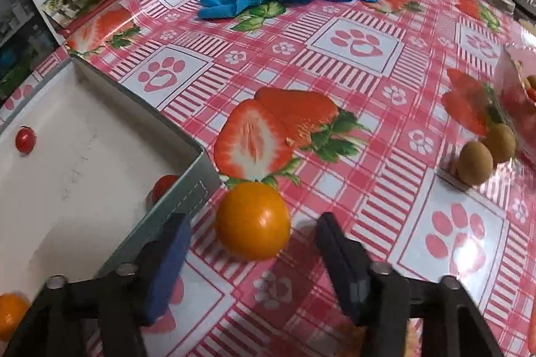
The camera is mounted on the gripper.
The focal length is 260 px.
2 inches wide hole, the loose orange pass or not yes
